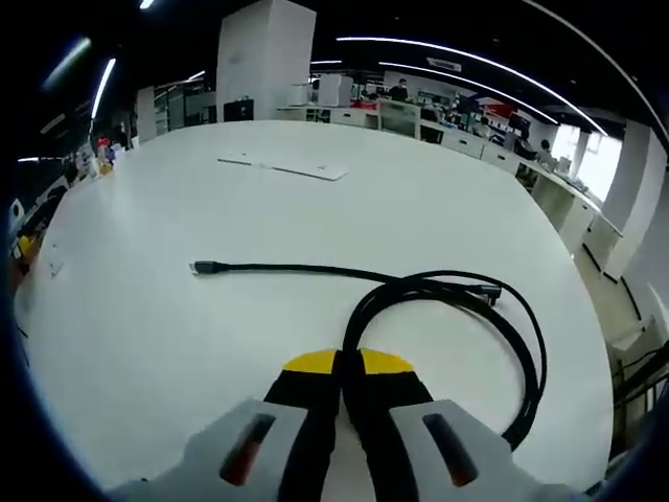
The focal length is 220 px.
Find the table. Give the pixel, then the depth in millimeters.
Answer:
(157, 231), 202 millimeters

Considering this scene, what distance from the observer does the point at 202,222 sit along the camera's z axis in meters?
0.221

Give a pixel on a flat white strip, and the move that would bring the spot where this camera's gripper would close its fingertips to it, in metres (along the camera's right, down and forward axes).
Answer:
[281,167], offset (-0.127, -0.211, 0.232)

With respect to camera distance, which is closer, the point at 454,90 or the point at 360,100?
the point at 360,100

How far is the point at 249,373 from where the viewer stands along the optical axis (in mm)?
110

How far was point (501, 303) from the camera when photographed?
0.162m

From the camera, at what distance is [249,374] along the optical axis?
0.358 ft

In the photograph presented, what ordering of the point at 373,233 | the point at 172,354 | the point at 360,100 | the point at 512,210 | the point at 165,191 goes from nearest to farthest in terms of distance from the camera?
the point at 172,354
the point at 373,233
the point at 165,191
the point at 512,210
the point at 360,100

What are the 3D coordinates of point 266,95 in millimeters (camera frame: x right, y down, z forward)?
(-1082, -2136, 2240)

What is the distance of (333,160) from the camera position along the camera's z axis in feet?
1.335

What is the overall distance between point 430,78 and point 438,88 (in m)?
0.476

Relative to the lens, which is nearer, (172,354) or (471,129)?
(172,354)

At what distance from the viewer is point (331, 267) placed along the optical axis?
0.597 feet

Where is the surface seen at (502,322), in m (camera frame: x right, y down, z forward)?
(0.124, 0.054, 0.139)

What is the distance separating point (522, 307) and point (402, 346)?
13.7 cm

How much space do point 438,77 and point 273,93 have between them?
4535 mm

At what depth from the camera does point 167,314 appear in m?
0.127

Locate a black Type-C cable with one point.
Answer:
(461, 309)

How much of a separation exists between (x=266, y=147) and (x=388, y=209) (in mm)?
385

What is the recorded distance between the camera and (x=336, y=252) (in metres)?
0.200
